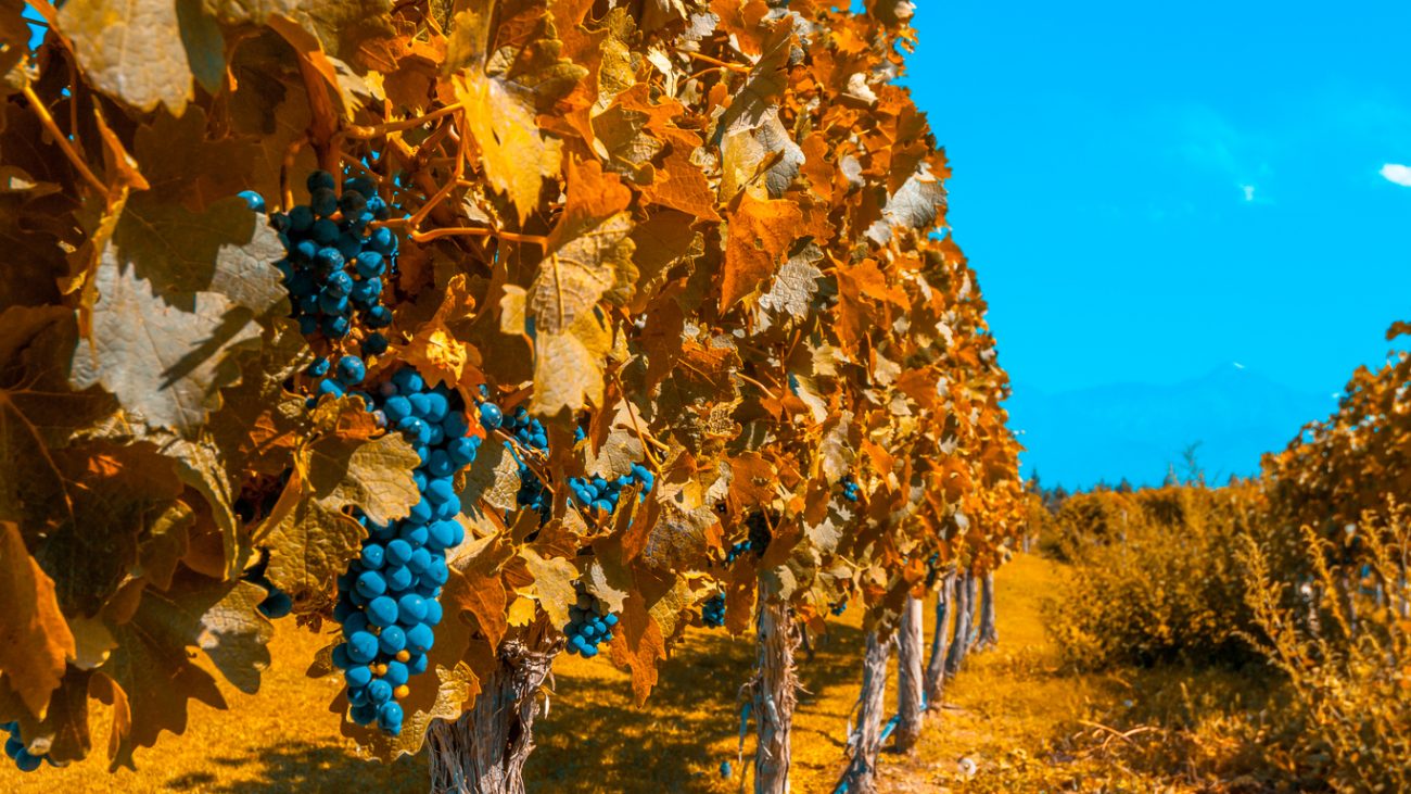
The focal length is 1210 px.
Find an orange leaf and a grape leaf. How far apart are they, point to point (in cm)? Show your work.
Orange leaf: pixel (755, 244), depth ≈ 107.3 cm
Grape leaf: pixel (161, 348), depth ≈ 61.5 cm
Difference in the image plane ≈ 33.9 cm
Depth difference = 107.3 − 61.5 = 45.8 cm
Total distance = √(difference in the image plane² + depth difference²) = √(33.9² + 45.8²) = 57.0 cm
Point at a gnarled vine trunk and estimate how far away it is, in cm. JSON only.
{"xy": [868, 718], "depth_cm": 340.6}
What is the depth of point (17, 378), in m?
0.665
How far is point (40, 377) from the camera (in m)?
0.653
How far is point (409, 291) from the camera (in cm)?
85.5
